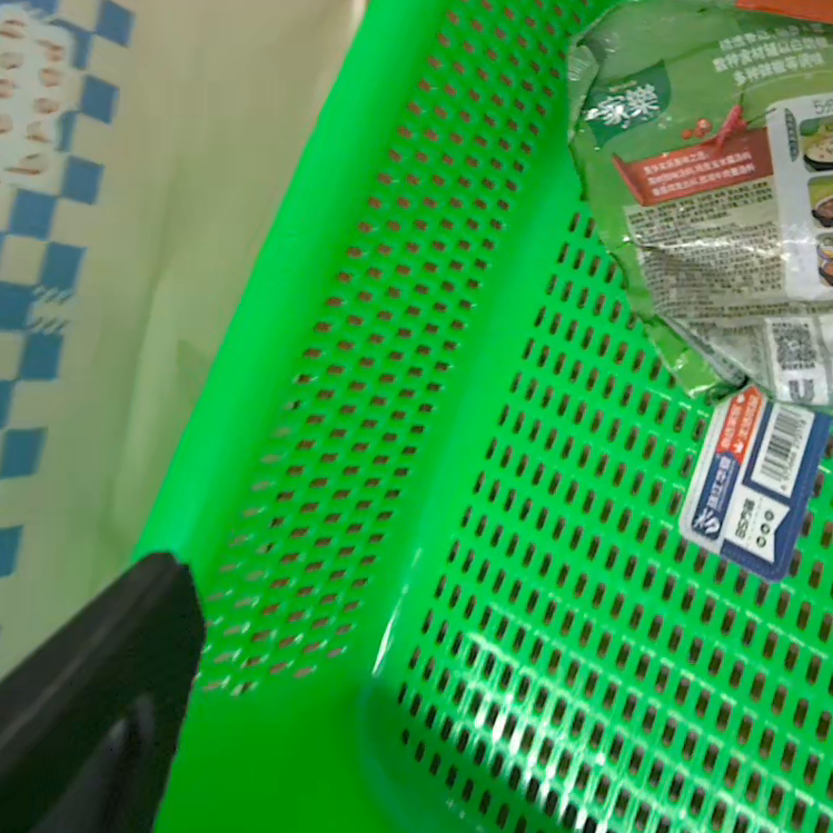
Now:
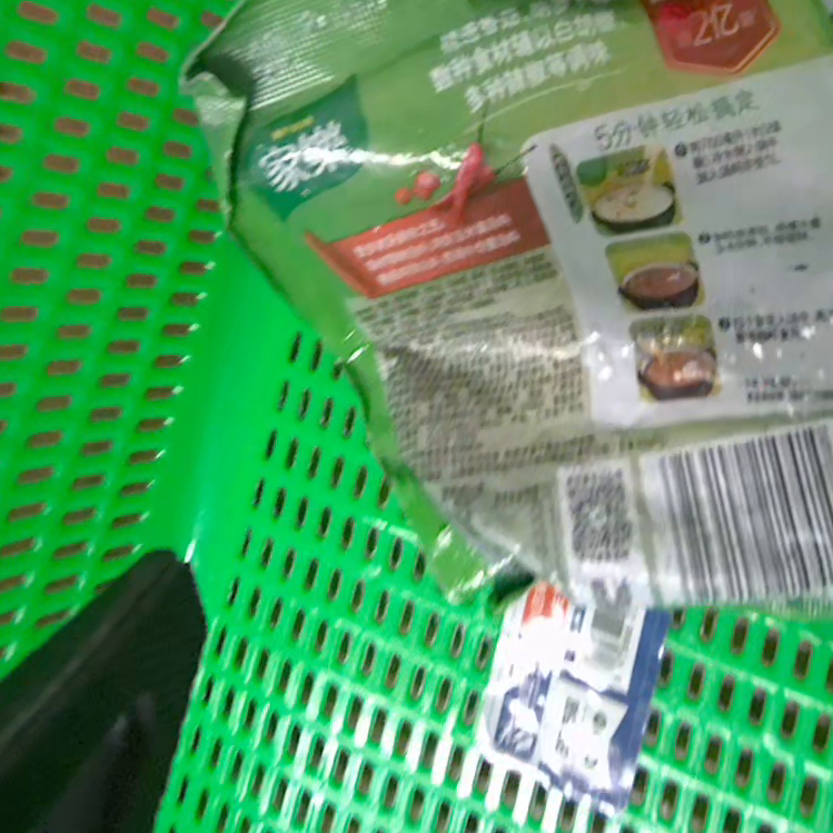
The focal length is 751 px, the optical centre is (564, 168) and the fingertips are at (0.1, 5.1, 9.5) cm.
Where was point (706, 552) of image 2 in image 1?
out of view
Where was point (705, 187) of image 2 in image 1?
out of view
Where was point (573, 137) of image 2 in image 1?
[799, 105]
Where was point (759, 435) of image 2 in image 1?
out of view
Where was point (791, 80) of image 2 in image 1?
out of view
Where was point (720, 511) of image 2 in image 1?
out of view
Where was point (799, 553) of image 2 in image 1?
out of view
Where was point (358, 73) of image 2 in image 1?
[666, 58]
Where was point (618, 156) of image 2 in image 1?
[827, 118]
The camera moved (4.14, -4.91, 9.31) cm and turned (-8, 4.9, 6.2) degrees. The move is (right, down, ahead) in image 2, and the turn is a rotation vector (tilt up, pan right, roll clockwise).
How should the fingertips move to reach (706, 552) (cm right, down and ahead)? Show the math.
Same point in image 1: out of view, so can't triangulate
Estimated depth ≈ 13.2 cm
Right of the camera ≈ 2.5 cm
Down from the camera ≈ 6.3 cm
From the fingertips = (right, down, depth) − fingertips = (2.5, 6.3, 13.2) − (0.1, 5.1, 9.5) = (2.4, 1.2, 3.7) cm
Is that point where the fingertips would close? no
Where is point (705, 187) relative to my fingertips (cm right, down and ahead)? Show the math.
Same point in image 1: out of view, so can't triangulate
Estimated depth ≈ 12.8 cm
Right of the camera = (x − centre x) × depth / focal length = (705 − 564) × 12.8 / 751 = 2.4 cm
Down from the camera = (y − centre y) × depth / focal length = (187 − 168) × 12.8 / 751 = 0.3 cm
From the fingertips = (right, down, depth) − fingertips = (2.4, 0.3, 12.8) − (0.1, 5.1, 9.5) = (2.3, -4.8, 3.3) cm
Is that point where the fingertips would close? no
